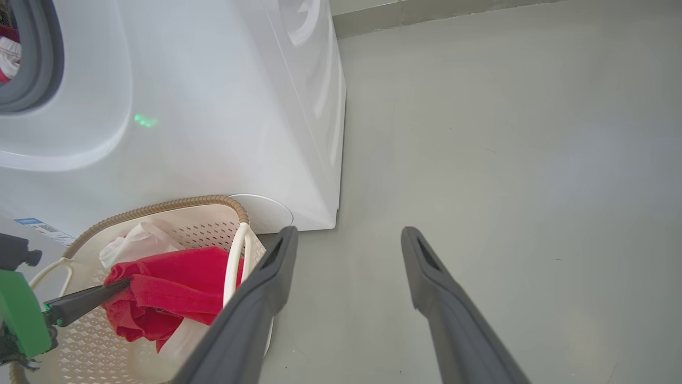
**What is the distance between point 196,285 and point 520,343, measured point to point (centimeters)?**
39.2cm

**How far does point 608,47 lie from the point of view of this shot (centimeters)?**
53.3cm

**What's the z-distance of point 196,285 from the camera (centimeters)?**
33.1cm

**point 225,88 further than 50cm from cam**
no

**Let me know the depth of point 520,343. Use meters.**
0.286m

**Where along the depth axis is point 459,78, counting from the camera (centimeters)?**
58.5cm

